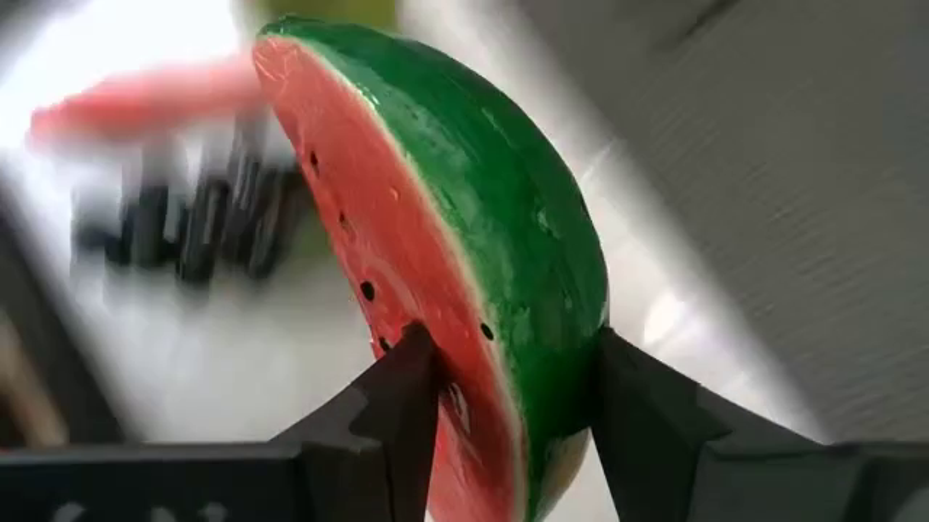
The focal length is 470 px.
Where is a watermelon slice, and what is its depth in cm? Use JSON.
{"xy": [465, 261], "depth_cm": 7.5}
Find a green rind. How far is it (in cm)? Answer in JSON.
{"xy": [572, 326], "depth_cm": 8.3}
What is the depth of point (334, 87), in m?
0.09
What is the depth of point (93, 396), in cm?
24.6
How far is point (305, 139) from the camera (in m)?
0.11
